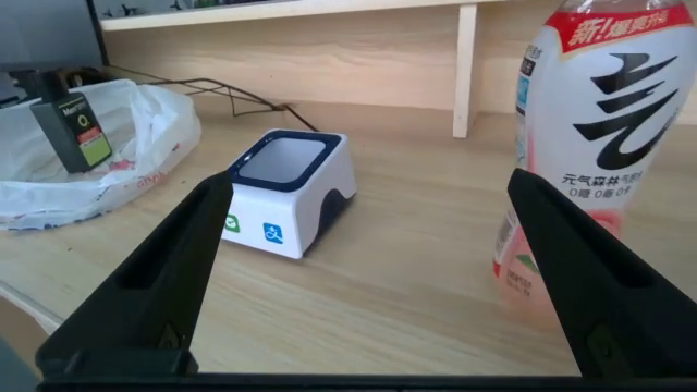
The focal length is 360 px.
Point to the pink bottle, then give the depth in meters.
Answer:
[589, 142], 0.144 meters

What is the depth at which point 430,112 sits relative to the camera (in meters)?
0.554

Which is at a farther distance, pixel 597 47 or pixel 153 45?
pixel 153 45

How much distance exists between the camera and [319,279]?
28.2 cm

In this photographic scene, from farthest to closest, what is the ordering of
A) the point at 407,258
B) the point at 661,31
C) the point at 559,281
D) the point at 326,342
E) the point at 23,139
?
the point at 23,139, the point at 407,258, the point at 326,342, the point at 661,31, the point at 559,281

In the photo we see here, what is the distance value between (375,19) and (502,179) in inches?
13.01

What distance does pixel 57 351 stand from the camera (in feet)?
0.201

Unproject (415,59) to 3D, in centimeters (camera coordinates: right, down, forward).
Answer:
(10.4, -21.3, 54.6)

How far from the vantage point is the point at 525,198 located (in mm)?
105

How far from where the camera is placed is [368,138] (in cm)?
49.9

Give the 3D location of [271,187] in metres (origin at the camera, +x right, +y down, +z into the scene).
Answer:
(-0.061, -0.008, 0.288)

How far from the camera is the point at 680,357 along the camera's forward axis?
0.060 metres

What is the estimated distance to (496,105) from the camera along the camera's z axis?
514mm

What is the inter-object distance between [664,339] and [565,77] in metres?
0.111

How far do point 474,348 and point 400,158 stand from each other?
0.859 feet

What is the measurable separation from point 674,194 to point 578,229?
326 mm

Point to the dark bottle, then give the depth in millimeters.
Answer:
[66,130], 486 millimeters

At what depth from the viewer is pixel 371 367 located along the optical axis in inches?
8.52
